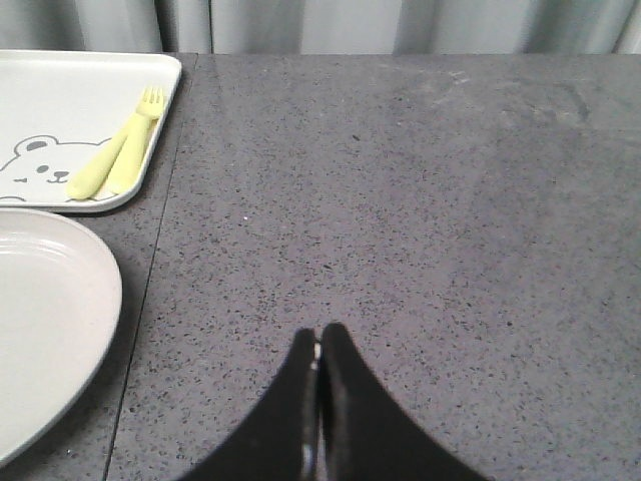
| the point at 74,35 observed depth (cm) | 60.2 |
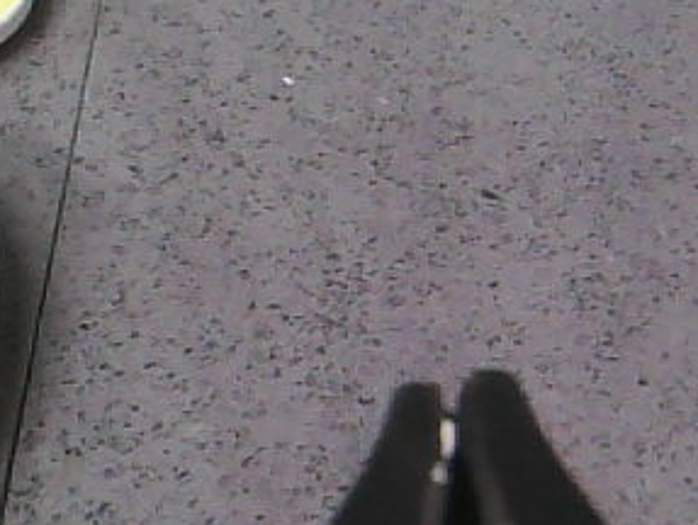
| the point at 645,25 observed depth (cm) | 40.2 |
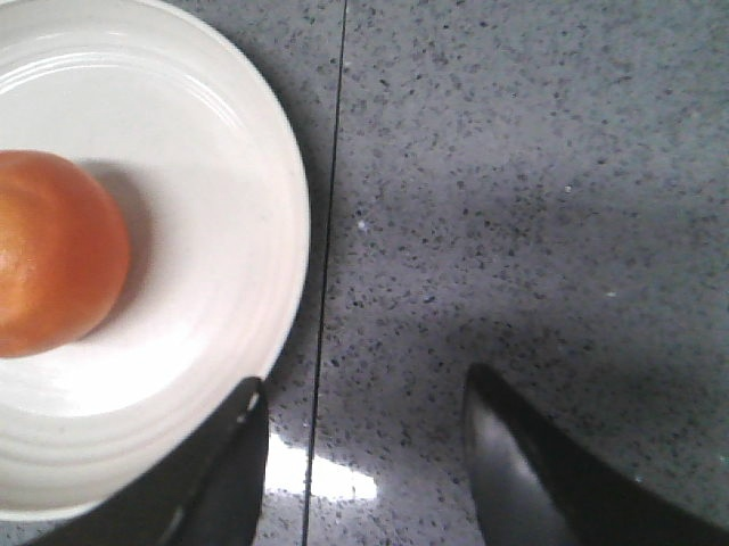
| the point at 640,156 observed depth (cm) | 23.1 |
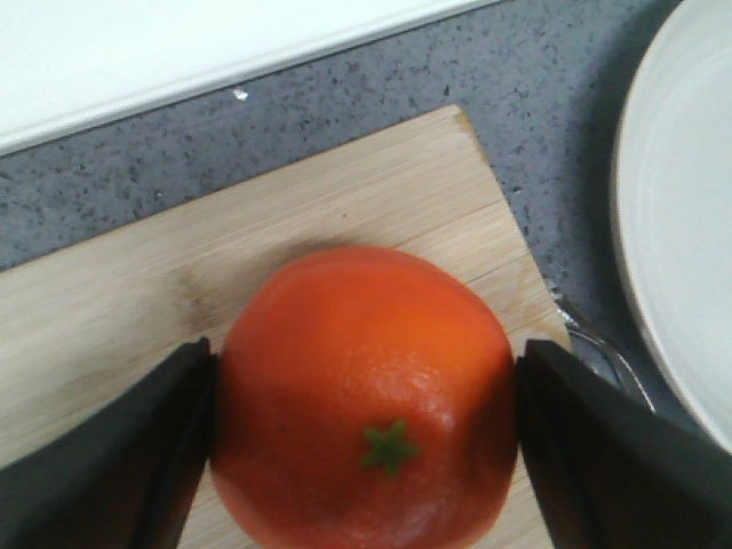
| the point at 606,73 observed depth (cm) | 21.0 |
